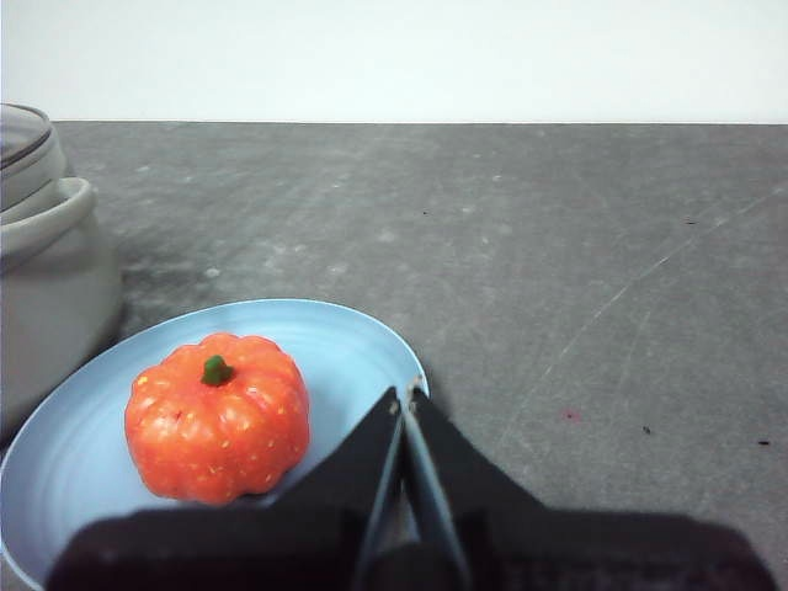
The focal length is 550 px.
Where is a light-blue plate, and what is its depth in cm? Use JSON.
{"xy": [75, 430], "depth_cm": 29.2}
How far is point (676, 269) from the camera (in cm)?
40.4
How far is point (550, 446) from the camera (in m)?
0.276
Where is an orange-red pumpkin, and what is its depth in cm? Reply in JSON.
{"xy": [217, 418], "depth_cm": 23.0}
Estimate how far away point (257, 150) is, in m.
0.702
